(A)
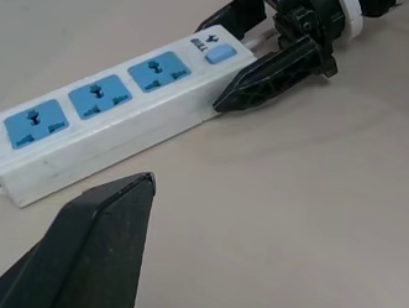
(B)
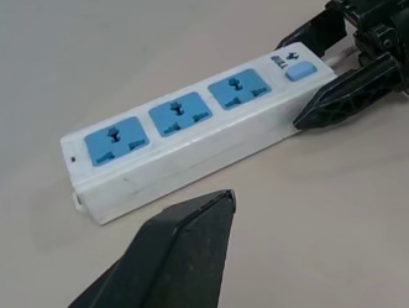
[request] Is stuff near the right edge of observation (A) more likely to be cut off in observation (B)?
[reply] yes
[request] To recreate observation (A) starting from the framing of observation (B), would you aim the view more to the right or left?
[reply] right
